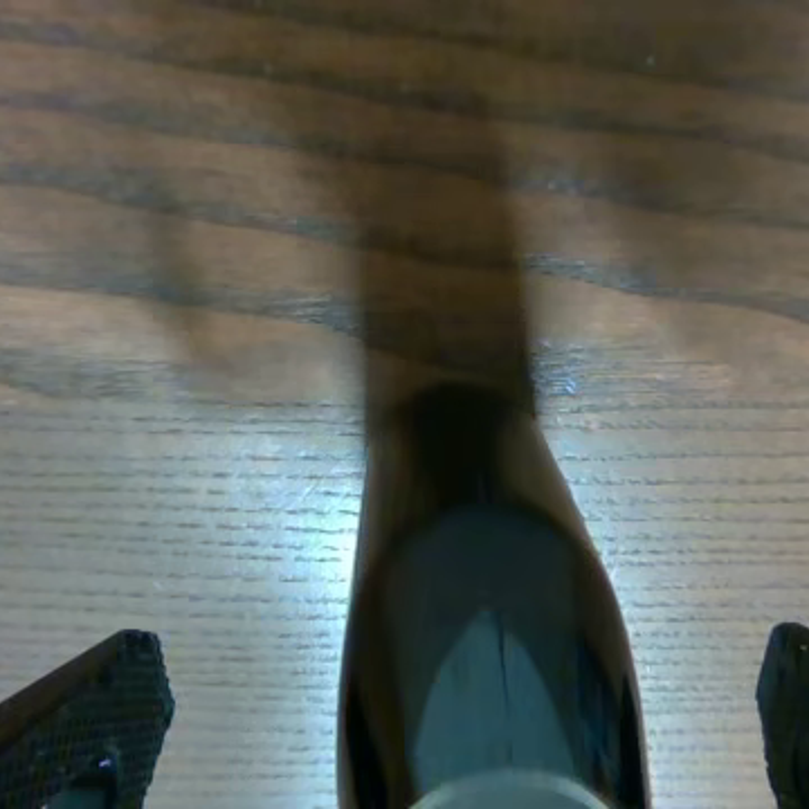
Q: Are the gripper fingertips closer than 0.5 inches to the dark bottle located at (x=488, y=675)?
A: no
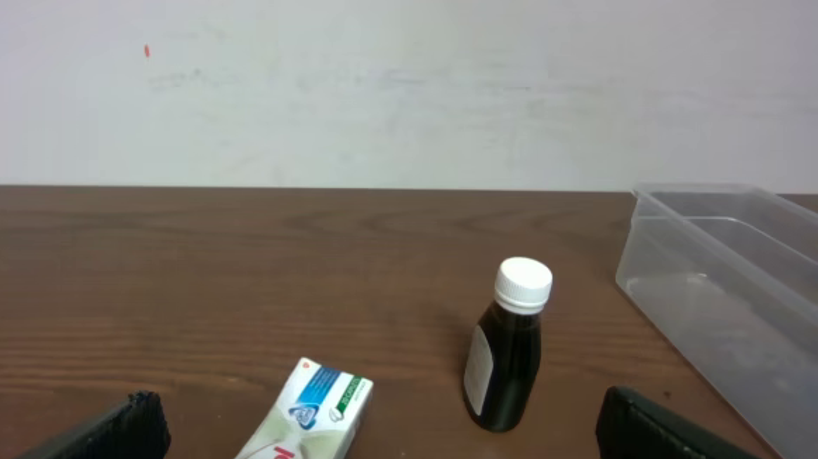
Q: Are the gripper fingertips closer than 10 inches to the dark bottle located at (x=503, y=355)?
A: yes
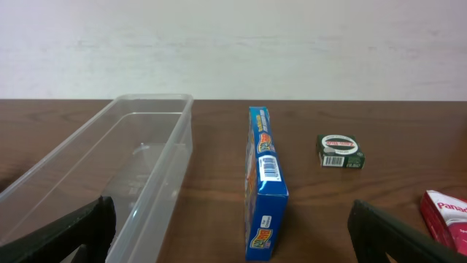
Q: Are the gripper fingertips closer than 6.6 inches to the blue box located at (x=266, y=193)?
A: yes
